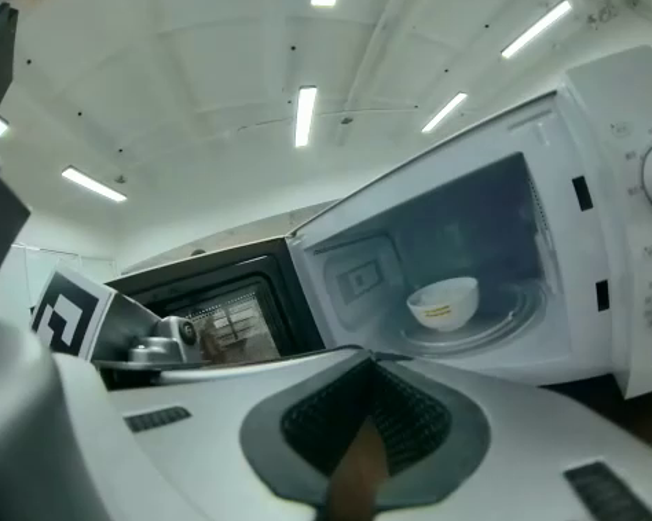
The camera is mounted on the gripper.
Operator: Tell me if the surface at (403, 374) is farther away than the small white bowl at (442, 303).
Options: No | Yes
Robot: No
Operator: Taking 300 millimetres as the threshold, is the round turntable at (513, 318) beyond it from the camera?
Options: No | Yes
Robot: No
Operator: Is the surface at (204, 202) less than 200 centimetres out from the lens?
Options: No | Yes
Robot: No
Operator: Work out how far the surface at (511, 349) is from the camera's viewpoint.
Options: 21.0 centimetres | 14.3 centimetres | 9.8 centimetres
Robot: 14.3 centimetres
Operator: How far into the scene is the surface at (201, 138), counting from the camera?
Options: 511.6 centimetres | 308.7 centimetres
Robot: 308.7 centimetres
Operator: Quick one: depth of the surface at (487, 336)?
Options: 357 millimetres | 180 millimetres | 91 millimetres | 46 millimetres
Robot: 180 millimetres
